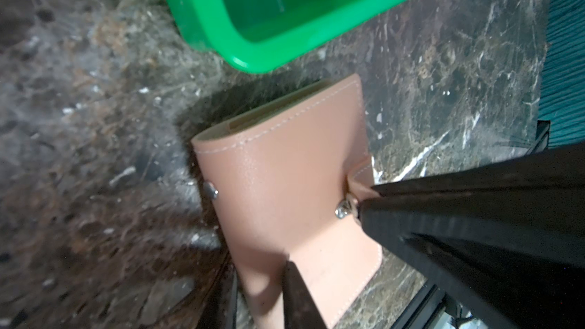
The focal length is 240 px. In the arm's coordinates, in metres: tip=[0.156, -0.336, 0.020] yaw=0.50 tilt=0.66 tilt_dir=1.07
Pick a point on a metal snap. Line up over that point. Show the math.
Metal snap: at (340, 210)
Spot straight below the gripper: (255, 276)
Offset right in the image ≈ 0.038 m
Offset up in the image ≈ 0.020 m
Image right, in the arm's axes = (cos(yaw), sin(yaw)) = (cos(0.50), sin(0.50)) = (0.878, 0.479)
Image up, in the arm's axes = (-sin(yaw), cos(yaw)) = (-0.479, 0.878)
Move = offset right * image right + offset up * image up = 0.038 * (0.878, 0.479) + 0.020 * (-0.479, 0.878) = (0.024, 0.036) m
Target = tip + move = (0.156, -0.336) + (0.024, 0.036) = (0.180, -0.300) m
Length of the move = sqrt(0.024^2 + 0.036^2) = 0.043 m
Already lined up (within 0.02 m)? 0.043 >= 0.02, so no
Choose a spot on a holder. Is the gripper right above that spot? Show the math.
Holder: at (278, 185)
Spot straight below the gripper: (255, 276)
Offset right in the image ≈ 0.003 m
Offset up in the image ≈ 0.037 m
Image right, in the arm's axes = (cos(yaw), sin(yaw)) = (cos(0.50), sin(0.50)) = (0.878, 0.479)
Image up, in the arm's axes = (-sin(yaw), cos(yaw)) = (-0.479, 0.878)
Move = offset right * image right + offset up * image up = 0.003 * (0.878, 0.479) + 0.037 * (-0.479, 0.878) = (-0.015, 0.034) m
Target = tip + move = (0.156, -0.336) + (-0.015, 0.034) = (0.141, -0.302) m
Length of the move = sqrt((-0.015)^2 + 0.034^2) = 0.037 m
Lined up (within 0.02 m)? 0.037 >= 0.02, so no
